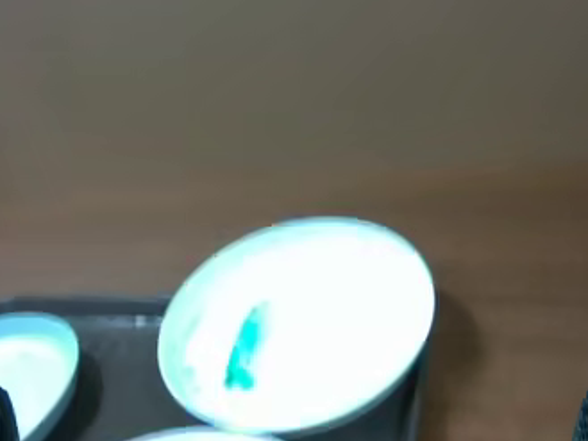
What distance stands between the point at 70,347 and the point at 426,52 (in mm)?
410

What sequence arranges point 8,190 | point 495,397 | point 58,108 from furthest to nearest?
point 8,190 > point 58,108 > point 495,397

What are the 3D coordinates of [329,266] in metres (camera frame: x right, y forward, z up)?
(0.026, 0.429, -0.034)

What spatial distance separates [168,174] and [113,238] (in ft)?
0.429

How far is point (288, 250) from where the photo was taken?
44.5cm

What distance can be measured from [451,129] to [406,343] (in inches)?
12.37

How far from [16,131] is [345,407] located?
0.630 metres

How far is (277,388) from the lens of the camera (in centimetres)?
35.7

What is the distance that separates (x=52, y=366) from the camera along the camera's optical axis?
0.425m

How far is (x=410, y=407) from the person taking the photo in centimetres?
32.2

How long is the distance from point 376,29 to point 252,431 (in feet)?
1.316

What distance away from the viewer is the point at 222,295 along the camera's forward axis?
42.8 cm

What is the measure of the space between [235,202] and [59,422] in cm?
31.7

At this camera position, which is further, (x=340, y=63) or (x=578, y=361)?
(x=340, y=63)

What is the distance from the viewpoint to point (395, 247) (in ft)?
1.314

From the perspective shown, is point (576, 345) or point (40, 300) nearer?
point (576, 345)

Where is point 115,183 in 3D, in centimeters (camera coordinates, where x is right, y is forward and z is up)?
(-23.1, 74.9, 4.9)

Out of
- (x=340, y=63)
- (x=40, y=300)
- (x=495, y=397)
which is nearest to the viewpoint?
(x=495, y=397)

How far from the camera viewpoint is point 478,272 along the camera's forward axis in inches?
17.26

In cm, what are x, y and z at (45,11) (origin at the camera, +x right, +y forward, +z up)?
(-28.4, 65.3, 23.9)

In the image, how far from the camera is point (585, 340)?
35.5 cm

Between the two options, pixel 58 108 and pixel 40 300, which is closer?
pixel 40 300

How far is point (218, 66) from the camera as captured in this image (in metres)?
0.627
